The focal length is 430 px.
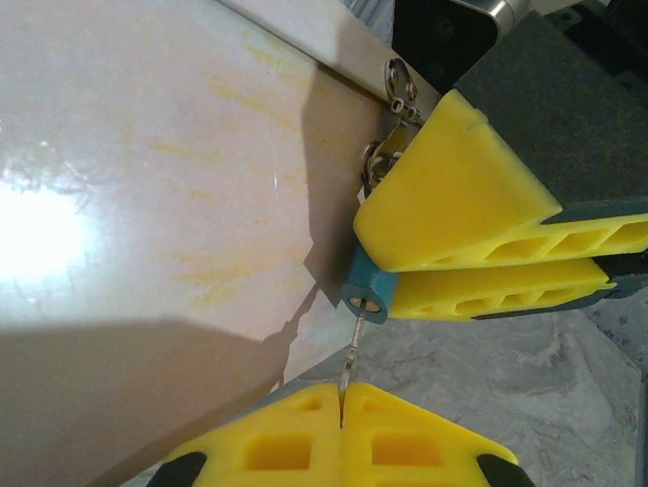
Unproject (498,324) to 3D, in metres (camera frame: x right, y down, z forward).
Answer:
(0.179, 0.083, 0.439)

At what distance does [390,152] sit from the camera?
4.45 inches

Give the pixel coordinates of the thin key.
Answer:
(351, 351)

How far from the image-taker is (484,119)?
0.088m

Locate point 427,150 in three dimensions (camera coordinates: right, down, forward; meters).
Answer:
(0.022, -0.020, 0.091)

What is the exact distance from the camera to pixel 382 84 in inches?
4.08

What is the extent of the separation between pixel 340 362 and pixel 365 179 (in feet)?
0.652

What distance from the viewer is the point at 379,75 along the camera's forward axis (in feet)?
0.332

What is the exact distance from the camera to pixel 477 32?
0.149m

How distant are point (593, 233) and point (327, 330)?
6.4cm

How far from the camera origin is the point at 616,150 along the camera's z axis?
8.1 centimetres

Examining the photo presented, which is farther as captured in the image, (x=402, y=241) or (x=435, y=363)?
(x=435, y=363)

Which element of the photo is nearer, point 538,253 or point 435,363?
point 538,253

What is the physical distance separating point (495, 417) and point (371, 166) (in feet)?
0.966

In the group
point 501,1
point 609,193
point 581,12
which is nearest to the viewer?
point 609,193

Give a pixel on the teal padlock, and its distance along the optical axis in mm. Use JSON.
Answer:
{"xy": [365, 296], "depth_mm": 100}

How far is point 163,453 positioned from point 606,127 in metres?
0.101

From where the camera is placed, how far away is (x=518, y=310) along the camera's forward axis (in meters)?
0.124

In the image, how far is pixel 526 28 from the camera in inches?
3.85
